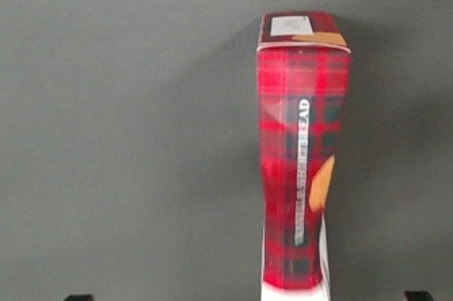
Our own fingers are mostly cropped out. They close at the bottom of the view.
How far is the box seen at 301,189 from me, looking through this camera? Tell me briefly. Roughly 24 cm.
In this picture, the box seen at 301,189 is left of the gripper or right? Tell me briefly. Right, that's it.
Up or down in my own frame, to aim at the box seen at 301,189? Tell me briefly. In the picture, up.
